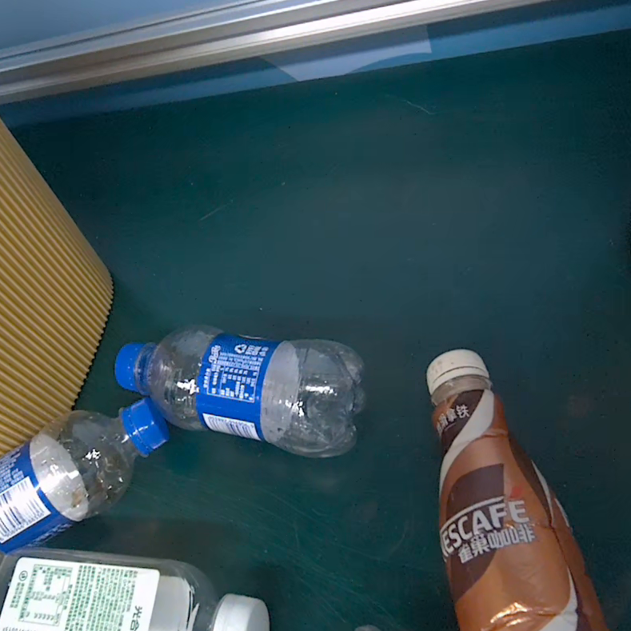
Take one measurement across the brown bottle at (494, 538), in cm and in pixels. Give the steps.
Real span ~ 5.4 cm
Edge pixels: (442, 554), (566, 517)
Span in the image = sqrt((566 - 442)**2 + (554 - 517)**2) = 129 px
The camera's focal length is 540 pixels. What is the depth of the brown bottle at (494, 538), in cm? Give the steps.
Depth = focal length * real span / span in the image = 540 * 5.4 / 129 = 22.6 cm
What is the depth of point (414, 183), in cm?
40.0
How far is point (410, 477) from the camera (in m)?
0.308
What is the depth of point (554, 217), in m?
0.354
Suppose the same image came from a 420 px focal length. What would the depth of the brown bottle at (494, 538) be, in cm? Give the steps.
Depth = focal length * real span / span in the image = 420 * 5.4 / 129 = 17.6 cm
